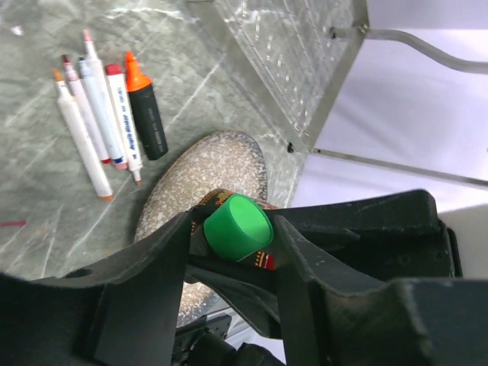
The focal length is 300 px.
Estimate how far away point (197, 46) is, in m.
0.318
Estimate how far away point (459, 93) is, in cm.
62.7
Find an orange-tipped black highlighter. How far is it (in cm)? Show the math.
Pixel: (148, 122)
Endpoints: (130, 53), (157, 158)
Size in pixels = √((157 - 130)² + (158 - 53)²) = 108 px
Actual size ≈ 9.8 cm
Distance = focal length · actual size / size in pixels = 300 · 9.8 / 108 = 27.2 cm
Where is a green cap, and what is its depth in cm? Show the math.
Pixel: (238, 230)
Endpoints: (217, 209), (257, 250)
Size in pixels = √((257 - 217)² + (250 - 209)²) = 57 px
Actual size ≈ 2.5 cm
Distance = focal length · actual size / size in pixels = 300 · 2.5 / 57 = 13.2 cm
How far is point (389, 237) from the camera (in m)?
0.143
